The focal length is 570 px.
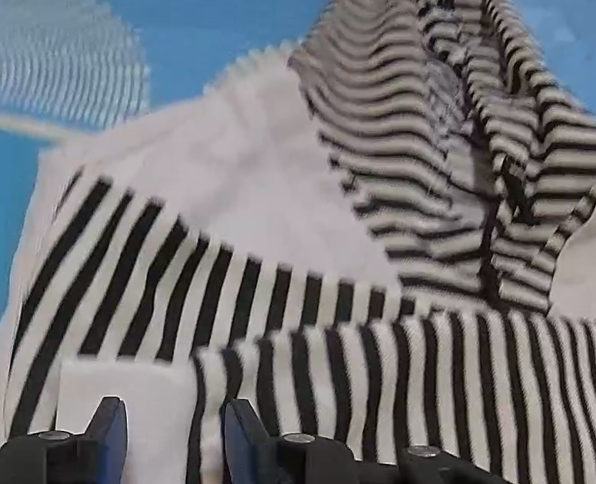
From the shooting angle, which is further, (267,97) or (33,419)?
(267,97)

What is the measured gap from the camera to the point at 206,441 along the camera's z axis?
0.729 ft

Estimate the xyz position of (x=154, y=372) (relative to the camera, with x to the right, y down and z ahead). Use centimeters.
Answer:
(-6.0, 5.5, 23.0)

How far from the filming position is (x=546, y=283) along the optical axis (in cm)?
33.9

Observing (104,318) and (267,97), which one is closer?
(104,318)

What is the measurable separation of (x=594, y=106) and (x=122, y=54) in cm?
42.0

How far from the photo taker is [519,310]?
0.32 metres

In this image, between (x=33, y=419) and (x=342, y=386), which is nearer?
(x=33, y=419)

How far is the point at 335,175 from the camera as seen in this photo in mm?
338

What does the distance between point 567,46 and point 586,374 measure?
0.39 meters

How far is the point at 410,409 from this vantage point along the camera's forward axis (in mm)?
255

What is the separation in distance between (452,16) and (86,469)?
18.77 inches

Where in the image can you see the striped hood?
[464,121]

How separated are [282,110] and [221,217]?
0.271 ft

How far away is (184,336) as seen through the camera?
0.25 metres

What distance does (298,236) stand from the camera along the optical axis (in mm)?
302

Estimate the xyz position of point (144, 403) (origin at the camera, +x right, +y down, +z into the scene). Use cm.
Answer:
(-6.2, 6.7, 22.2)

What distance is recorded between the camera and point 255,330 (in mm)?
261
